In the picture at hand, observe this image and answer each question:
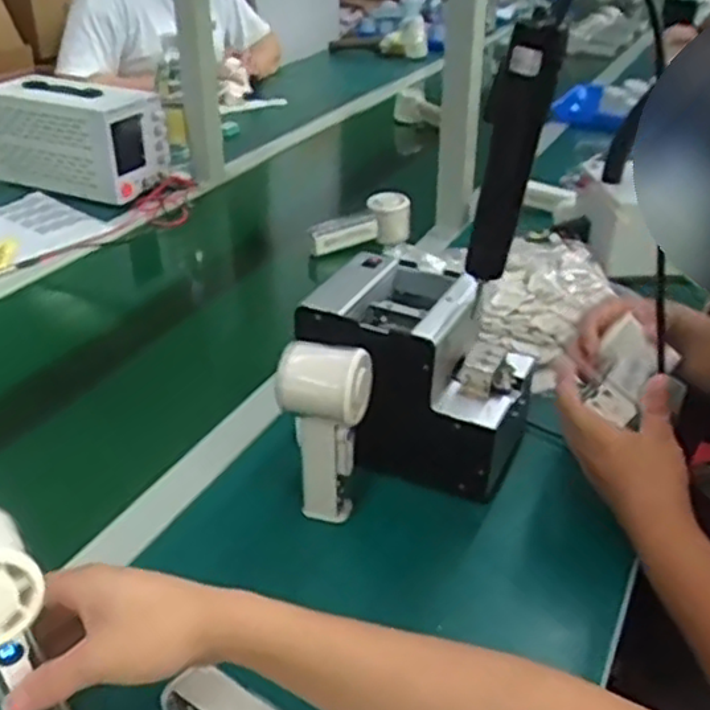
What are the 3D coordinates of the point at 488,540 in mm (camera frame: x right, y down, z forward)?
(106, 147, 642)

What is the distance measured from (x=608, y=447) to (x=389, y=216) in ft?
2.061

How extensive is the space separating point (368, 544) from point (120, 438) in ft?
3.710

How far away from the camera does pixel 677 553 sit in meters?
0.547

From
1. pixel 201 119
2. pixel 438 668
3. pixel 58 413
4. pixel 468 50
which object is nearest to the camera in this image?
pixel 438 668

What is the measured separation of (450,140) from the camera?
1.146 metres

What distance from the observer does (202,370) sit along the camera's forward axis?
172.0 cm

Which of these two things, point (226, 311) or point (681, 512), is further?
point (226, 311)

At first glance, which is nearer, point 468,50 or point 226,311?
point 468,50

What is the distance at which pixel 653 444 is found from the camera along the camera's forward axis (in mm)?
598

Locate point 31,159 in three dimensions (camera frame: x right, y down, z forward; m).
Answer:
(-0.513, -0.310, 1.299)

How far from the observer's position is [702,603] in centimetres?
52.8

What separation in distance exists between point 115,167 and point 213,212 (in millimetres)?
223

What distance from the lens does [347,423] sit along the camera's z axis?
60.1 centimetres

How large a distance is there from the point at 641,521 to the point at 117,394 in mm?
1253

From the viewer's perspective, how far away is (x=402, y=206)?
3.738ft

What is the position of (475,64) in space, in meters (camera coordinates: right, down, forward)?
(0.155, -0.374, 1.054)

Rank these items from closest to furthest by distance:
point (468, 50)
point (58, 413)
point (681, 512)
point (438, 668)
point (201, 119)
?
point (438, 668), point (681, 512), point (468, 50), point (201, 119), point (58, 413)

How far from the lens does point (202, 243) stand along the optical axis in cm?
143.7

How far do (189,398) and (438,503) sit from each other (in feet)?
3.763

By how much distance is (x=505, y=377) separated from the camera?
0.702m

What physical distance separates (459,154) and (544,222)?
0.230 m

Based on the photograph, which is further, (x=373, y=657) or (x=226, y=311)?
(x=226, y=311)
